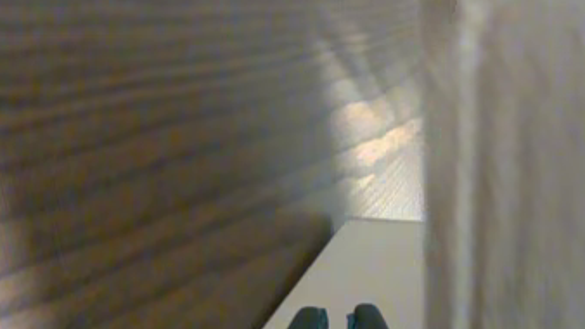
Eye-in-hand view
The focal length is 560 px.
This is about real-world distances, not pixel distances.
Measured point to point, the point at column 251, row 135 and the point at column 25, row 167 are 10.3 cm apart.
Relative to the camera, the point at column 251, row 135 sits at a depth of 23.4 cm.
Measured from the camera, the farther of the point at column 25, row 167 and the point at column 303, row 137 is the point at column 303, row 137.
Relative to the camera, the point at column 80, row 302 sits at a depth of 16.0 cm.
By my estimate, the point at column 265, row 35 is 24.3 cm from the camera.
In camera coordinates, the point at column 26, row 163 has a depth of 14.5 cm.
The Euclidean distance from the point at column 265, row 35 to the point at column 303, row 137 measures 5.5 cm.
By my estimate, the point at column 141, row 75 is 17.9 cm from the camera.
